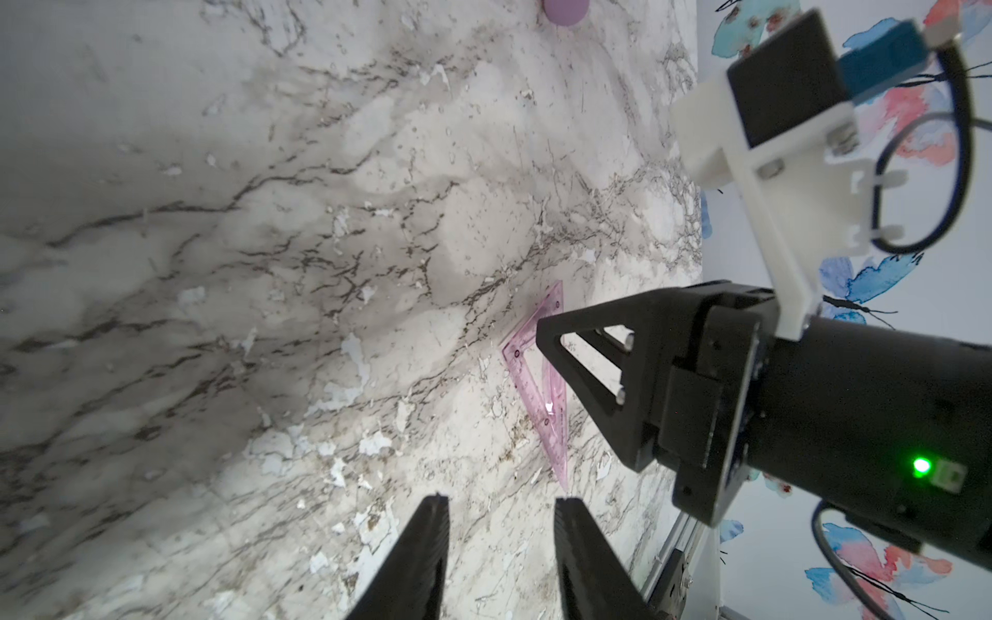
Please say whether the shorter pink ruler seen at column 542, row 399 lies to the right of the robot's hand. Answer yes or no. Yes.
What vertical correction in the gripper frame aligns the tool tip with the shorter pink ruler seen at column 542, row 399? Down 2.1 inches.
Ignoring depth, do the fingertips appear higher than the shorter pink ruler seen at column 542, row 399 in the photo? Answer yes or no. No.
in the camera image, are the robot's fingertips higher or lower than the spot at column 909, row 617 Higher.
